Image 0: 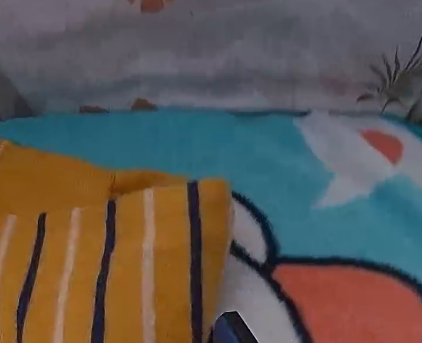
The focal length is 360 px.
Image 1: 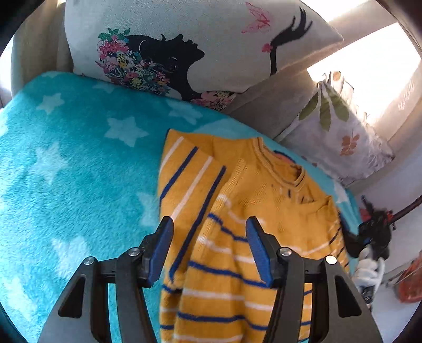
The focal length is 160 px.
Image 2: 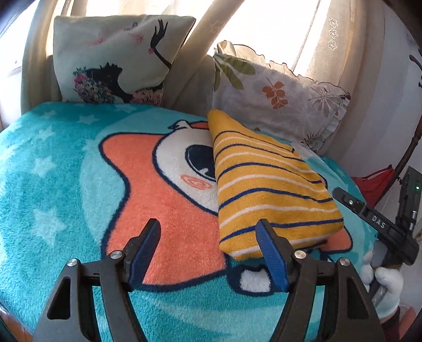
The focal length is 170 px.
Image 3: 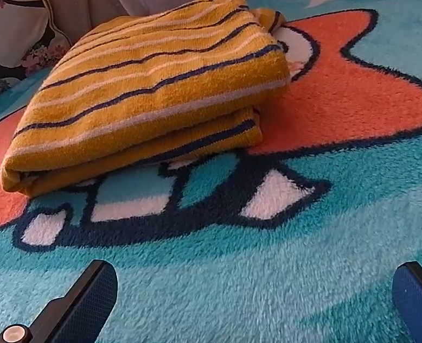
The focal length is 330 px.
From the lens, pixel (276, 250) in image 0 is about 0.200 m away.
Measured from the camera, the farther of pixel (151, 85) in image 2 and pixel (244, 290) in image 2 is pixel (151, 85) in image 2.
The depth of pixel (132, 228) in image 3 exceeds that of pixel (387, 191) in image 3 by 0.035 m.
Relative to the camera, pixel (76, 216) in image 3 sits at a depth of 0.196 m.
